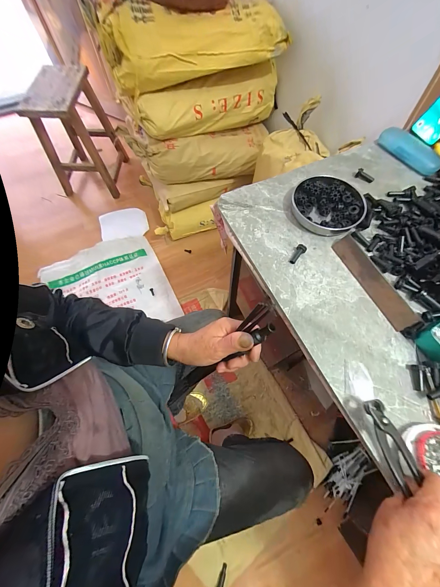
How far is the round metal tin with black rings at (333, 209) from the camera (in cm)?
48.7
